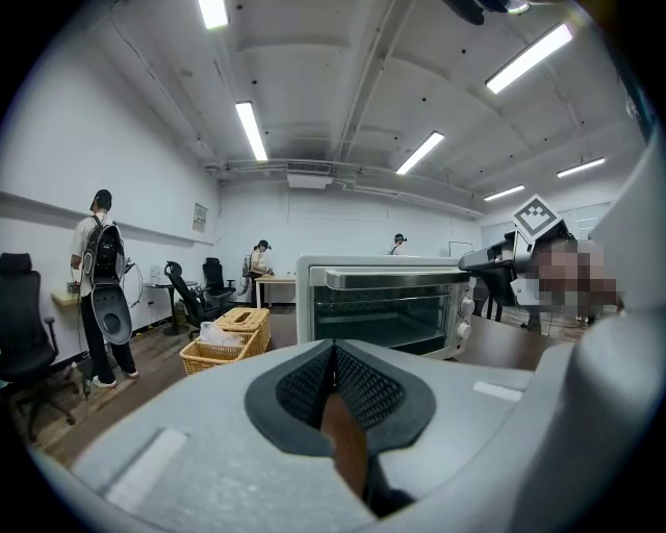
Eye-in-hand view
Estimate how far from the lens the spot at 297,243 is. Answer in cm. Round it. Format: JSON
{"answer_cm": 360}
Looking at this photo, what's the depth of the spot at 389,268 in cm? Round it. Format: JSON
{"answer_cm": 27}
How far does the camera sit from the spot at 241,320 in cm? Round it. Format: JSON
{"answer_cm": 43}
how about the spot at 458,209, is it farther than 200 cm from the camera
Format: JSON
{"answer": true}
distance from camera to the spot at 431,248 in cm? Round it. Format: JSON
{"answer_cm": 407}
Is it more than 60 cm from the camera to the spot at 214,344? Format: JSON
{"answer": false}
